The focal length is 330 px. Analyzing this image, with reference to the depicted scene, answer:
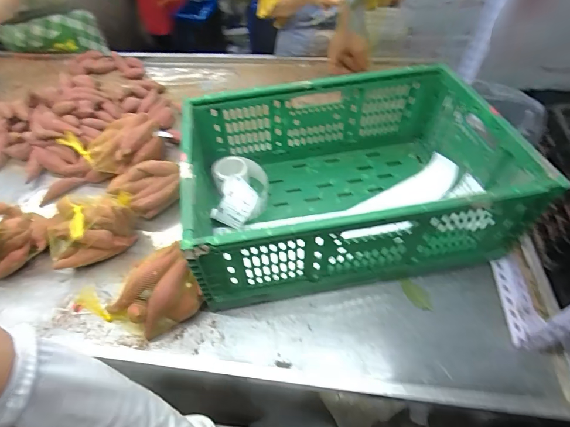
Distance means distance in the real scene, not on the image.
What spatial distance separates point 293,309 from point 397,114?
0.507 m

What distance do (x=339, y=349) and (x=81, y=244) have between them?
1.745 feet

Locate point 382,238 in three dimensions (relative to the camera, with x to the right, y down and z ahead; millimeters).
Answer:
(150, 39, 525)

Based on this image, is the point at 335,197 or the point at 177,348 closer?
the point at 177,348

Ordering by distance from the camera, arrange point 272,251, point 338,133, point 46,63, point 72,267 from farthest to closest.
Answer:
point 46,63 > point 338,133 > point 72,267 > point 272,251

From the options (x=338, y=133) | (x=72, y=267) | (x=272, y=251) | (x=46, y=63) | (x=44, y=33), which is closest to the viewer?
(x=272, y=251)

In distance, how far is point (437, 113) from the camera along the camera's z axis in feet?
2.483

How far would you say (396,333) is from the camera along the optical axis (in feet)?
1.924

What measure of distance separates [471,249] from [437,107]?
0.329m

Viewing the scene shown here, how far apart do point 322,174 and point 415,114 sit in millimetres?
254

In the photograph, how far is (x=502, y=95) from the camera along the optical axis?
0.997m

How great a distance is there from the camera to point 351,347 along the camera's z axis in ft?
1.873

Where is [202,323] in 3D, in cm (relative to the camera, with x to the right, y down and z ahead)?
(-14.9, 19.7, 59.2)

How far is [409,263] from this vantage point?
60.7 centimetres

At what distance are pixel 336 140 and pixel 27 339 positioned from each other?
69.2 cm

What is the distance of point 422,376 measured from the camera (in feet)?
1.759

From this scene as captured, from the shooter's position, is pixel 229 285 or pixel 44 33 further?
pixel 44 33

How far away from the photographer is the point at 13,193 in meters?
0.806

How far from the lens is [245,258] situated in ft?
1.677

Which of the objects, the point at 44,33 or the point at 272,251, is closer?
the point at 272,251

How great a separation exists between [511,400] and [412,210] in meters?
0.320

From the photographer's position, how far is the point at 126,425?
1.086 feet

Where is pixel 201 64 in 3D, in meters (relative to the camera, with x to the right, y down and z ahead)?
(-0.294, -0.525, 1.159)
